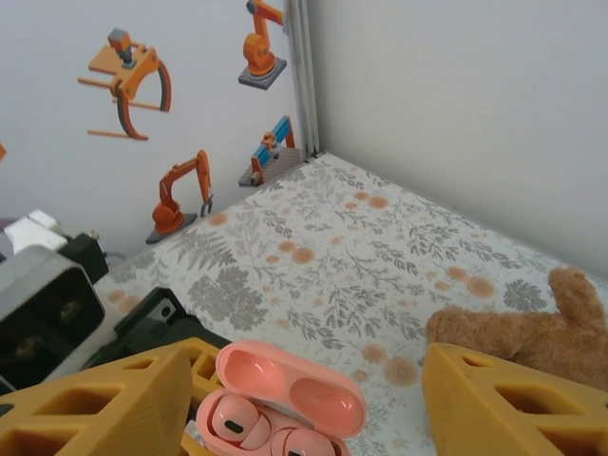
If this photo were printed on thin paper and viewed through the back against a light, would the lid appear to the left or right of the fuzzy brown teddy?
right
A gripper starting at the camera moves straight at a fixed speed. Which of the fuzzy brown teddy or the tiny salmon-pink plastic earbud near <237, 422> takes more time to reach?
the fuzzy brown teddy
If the fuzzy brown teddy were slid left in the camera's view with the gripper held still, would the two get closer?
yes
A time-of-flight sensor at the camera times light round trips. Which gives the longer round trip: the tiny salmon-pink plastic earbud near <237, 422> or the fuzzy brown teddy?
the fuzzy brown teddy
